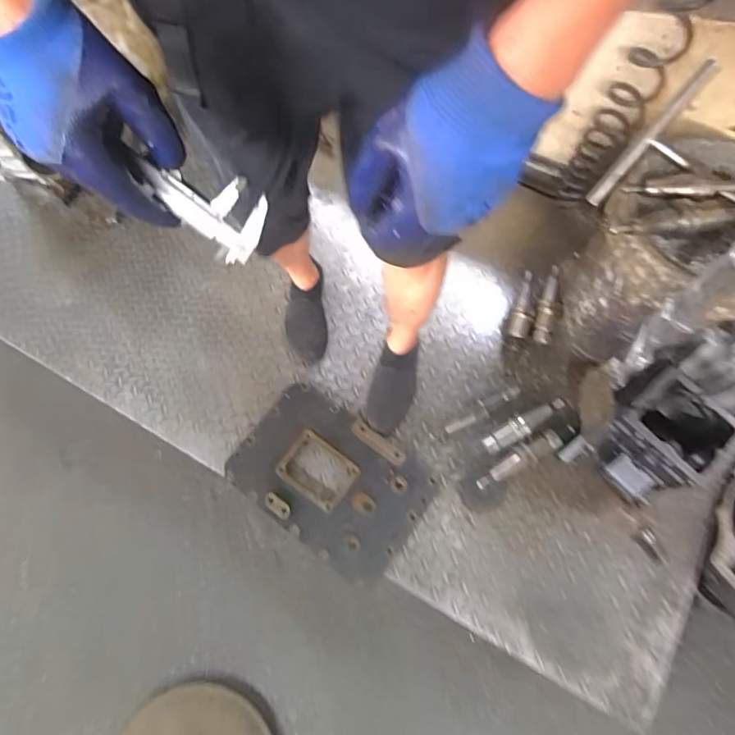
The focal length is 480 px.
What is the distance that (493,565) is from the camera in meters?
0.93

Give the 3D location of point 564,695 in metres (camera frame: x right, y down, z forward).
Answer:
(0.468, 0.778, 1.134)

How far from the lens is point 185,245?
3.728 ft

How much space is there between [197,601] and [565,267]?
1.20m

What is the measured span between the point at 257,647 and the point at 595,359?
104.2 cm

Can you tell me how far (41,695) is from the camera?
1150mm

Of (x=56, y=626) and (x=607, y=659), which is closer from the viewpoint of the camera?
(x=607, y=659)

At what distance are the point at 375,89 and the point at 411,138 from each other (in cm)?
29.2

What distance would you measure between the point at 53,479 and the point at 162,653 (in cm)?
55.0

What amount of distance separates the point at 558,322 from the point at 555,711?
35.87 inches

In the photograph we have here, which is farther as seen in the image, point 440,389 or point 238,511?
point 238,511

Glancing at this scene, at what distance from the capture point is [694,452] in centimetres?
86.5

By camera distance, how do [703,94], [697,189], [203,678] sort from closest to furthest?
1. [697,189]
2. [703,94]
3. [203,678]

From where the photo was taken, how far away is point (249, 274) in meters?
1.13

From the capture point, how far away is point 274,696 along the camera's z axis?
1117 mm

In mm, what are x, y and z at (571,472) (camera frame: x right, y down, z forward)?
(424, 220, 995)

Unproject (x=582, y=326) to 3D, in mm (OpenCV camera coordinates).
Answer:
(459, -87, 1018)

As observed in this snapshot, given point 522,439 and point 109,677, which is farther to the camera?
point 109,677

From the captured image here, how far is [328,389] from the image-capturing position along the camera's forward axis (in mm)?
1052

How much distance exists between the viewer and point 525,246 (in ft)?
3.65

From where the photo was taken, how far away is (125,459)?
132.8cm

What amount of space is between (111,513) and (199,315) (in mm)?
628

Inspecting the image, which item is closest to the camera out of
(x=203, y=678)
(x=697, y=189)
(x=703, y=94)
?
(x=697, y=189)
